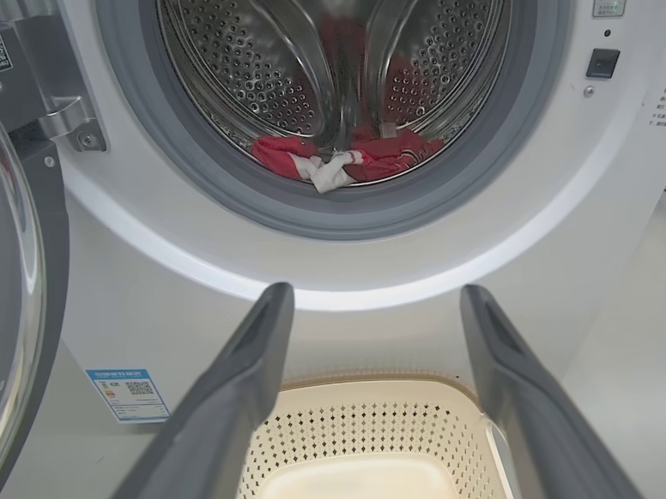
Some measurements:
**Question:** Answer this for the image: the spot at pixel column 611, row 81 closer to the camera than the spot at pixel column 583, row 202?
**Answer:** yes

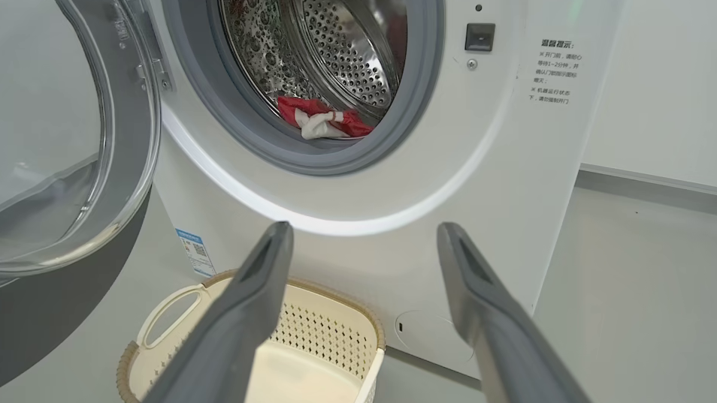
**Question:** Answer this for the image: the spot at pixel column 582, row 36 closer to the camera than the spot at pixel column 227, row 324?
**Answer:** no

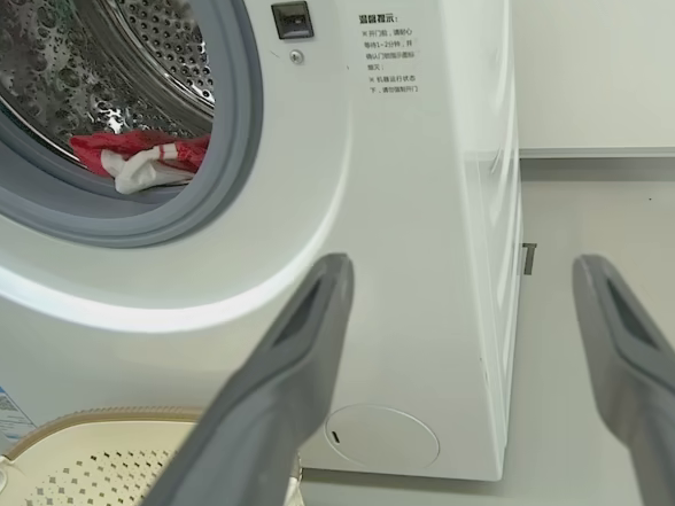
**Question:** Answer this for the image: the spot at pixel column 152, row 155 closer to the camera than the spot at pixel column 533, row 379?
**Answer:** yes

